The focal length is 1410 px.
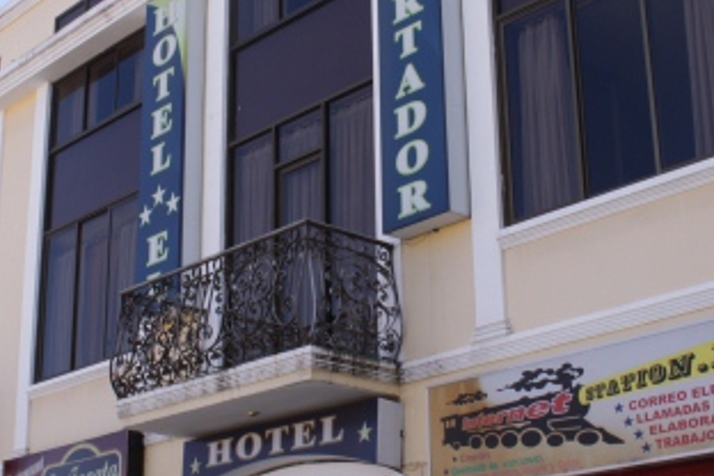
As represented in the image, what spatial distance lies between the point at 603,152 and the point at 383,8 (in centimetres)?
272

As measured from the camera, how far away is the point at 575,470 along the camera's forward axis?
396 inches

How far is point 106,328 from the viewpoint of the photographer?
616 inches

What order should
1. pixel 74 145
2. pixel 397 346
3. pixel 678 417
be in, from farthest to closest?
pixel 74 145
pixel 397 346
pixel 678 417

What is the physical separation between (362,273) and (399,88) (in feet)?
5.37

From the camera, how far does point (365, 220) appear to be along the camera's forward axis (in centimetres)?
1286

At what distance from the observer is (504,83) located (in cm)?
1182

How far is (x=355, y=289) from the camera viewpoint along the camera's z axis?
40.0ft

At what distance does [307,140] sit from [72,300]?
4.18 metres

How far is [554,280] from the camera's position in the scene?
10872 mm

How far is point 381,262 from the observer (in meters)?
12.3

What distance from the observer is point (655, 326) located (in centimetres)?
1003

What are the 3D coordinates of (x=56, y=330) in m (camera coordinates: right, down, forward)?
(-3.51, 1.08, 16.42)

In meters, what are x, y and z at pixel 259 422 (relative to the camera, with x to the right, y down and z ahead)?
(-0.89, 1.69, 12.94)

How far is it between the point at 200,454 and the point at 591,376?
4763 millimetres

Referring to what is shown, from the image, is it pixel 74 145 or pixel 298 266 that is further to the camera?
pixel 74 145

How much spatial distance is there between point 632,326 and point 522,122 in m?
2.24

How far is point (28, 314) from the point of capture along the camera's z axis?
16683 mm

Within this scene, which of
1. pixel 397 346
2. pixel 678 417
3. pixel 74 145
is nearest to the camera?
pixel 678 417

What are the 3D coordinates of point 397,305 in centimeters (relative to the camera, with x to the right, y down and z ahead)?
(34, 58, 1211)

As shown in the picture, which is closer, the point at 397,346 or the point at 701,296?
the point at 701,296

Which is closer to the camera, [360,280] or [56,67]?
[360,280]

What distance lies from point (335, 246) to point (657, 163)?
2.99 metres
